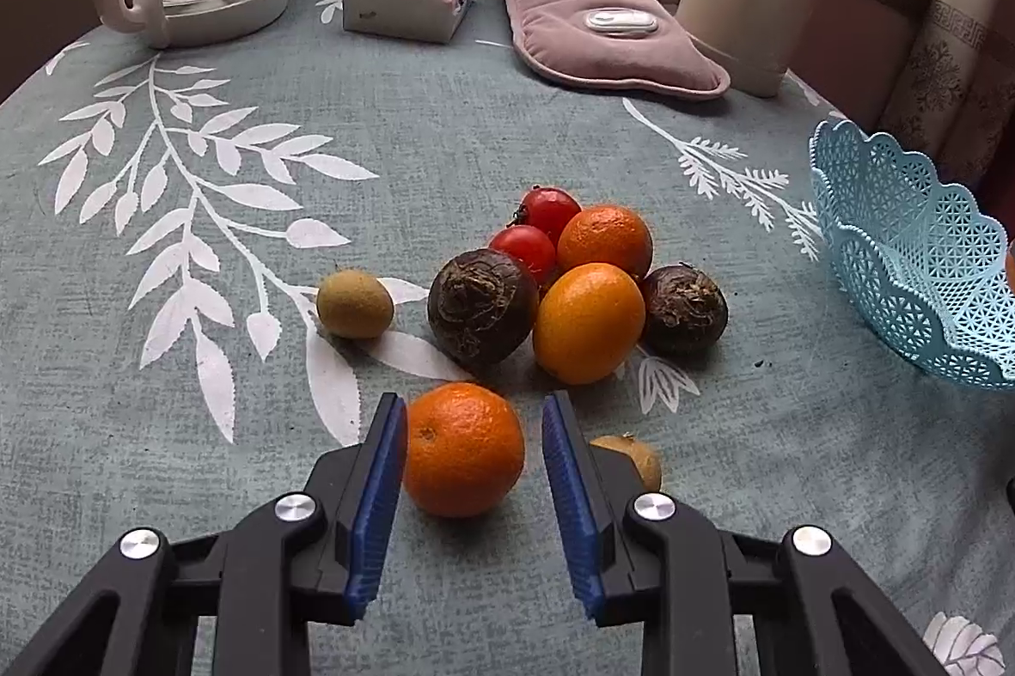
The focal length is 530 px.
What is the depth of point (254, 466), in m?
0.153
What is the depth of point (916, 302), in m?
0.167
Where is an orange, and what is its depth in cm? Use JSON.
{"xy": [467, 451], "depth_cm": 12.8}
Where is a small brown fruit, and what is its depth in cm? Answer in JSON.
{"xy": [352, 304], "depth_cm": 18.3}
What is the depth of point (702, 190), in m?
0.291
